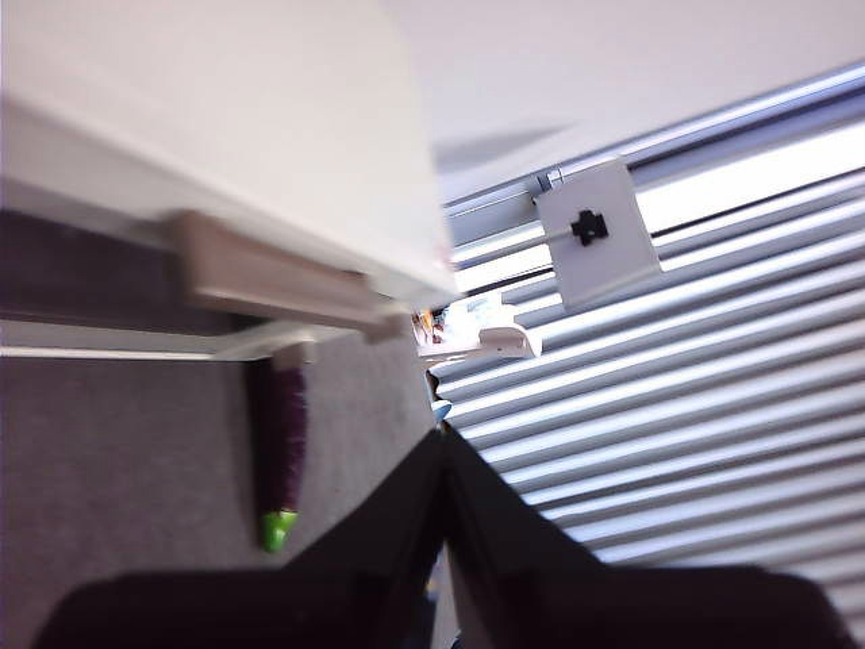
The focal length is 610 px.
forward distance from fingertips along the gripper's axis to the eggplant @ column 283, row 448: 0.31 m
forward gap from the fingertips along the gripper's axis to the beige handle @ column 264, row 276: 0.10 m
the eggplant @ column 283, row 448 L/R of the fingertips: left
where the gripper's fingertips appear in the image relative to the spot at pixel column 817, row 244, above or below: below
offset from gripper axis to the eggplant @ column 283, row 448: 0.13 m to the left, then 0.19 m down
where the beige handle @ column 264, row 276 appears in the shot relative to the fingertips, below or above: above
